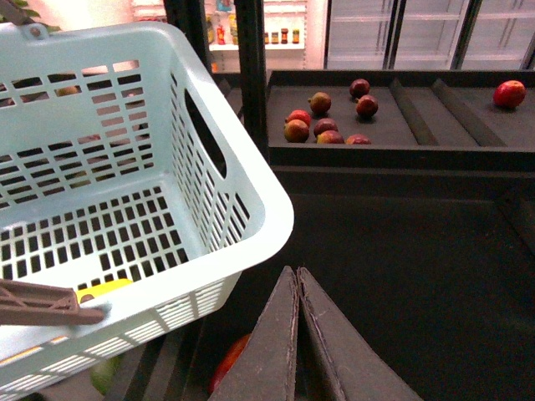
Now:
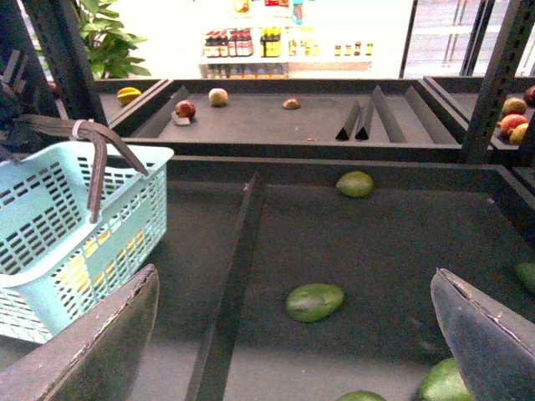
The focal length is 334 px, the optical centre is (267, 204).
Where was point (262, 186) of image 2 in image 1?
hidden
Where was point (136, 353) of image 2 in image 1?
on the gripper
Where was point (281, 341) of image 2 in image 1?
hidden
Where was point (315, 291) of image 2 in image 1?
hidden
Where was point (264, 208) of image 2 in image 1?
hidden
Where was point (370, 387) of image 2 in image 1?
out of view
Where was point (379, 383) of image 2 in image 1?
out of view
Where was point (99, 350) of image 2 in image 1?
on the gripper
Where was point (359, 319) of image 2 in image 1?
hidden
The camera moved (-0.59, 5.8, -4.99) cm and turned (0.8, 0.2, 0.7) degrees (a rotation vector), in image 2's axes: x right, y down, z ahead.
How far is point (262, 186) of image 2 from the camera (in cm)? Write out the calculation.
In image 1: hidden, so can't triangulate
Depth ≈ 88.2 cm
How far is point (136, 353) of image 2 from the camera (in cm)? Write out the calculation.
In image 1: it moves with the camera, so can't triangulate
Depth ≈ 8.6 cm
